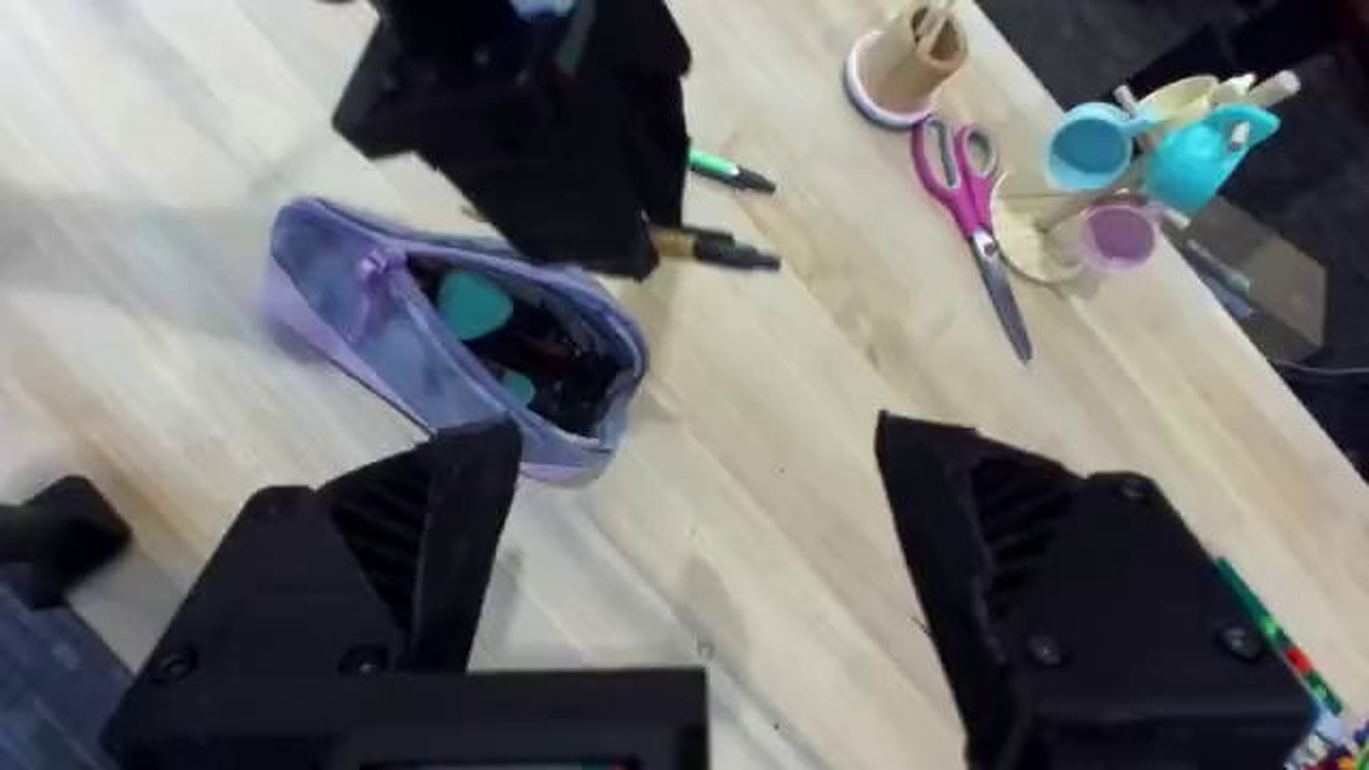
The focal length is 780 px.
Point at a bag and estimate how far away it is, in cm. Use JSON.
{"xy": [460, 353], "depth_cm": 38.5}
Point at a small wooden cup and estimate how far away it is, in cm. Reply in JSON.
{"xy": [903, 67], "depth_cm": 57.1}
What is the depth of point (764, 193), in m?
0.57
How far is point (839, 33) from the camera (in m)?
0.63
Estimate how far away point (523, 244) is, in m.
0.24
